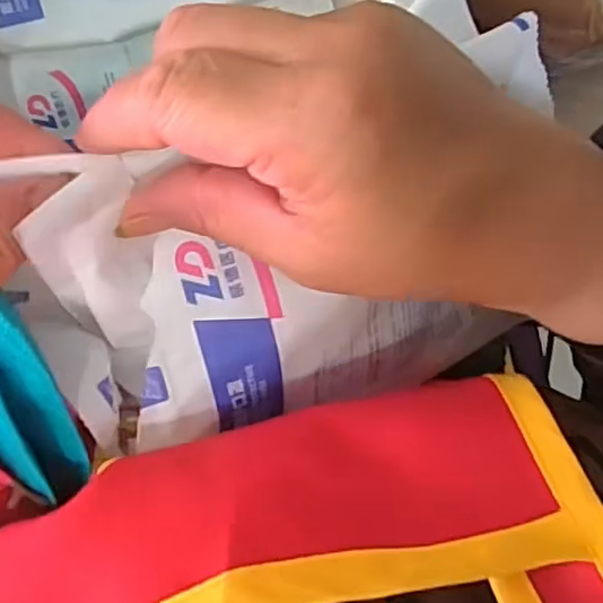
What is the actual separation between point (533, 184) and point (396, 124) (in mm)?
45

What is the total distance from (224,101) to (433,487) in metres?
0.105

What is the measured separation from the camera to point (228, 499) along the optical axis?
16.5 cm

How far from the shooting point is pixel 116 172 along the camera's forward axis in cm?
19.4

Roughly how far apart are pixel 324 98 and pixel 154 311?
93 millimetres

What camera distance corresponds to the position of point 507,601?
0.163m

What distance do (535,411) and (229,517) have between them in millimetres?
87

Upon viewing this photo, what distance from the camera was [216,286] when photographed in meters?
0.212

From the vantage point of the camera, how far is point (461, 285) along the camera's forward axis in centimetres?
18.2

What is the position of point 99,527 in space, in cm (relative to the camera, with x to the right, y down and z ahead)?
(-4.9, 5.3, 16.9)

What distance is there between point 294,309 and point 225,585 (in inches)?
3.66

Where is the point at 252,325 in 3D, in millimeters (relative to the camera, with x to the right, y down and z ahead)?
(-16, 6, 216)

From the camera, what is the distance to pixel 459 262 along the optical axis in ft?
0.574

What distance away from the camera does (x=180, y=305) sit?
21.0cm

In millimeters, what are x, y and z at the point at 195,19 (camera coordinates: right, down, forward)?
(-27, -71, 166)

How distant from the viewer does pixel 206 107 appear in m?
0.151

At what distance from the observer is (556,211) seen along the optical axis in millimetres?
181
